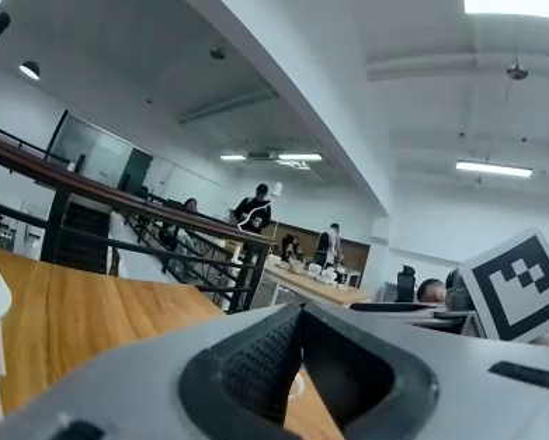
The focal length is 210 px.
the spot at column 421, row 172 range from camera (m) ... 3.72
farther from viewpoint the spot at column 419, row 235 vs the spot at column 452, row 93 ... spot at column 419, row 235
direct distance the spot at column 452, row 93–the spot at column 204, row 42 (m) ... 3.80
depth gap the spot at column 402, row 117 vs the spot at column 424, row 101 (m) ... 0.50
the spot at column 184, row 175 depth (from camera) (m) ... 5.86
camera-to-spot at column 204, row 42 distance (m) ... 2.66
